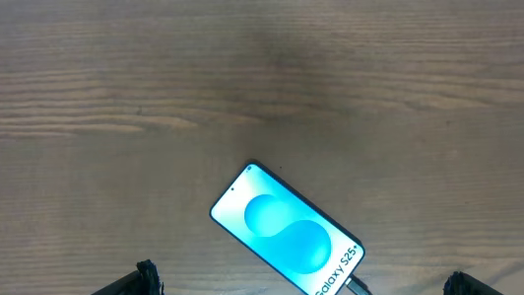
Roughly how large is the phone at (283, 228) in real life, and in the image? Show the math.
Physical size ≈ 15.6 cm
Edge pixels: (229, 186), (347, 278)
Size in pixels = sqrt((347 - 229)^2 + (278 - 186)^2) = 150 px
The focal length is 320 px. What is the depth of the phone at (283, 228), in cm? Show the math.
Distance = focal length * physical size / size in pixels = 320 * 15.6 / 150 = 33.3 cm
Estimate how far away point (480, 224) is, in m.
0.353
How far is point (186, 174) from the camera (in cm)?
34.8
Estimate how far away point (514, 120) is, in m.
0.378
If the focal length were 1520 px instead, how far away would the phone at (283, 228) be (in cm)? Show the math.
Distance = focal length * physical size / size in pixels = 1520 * 15.6 / 150 = 158.1 cm
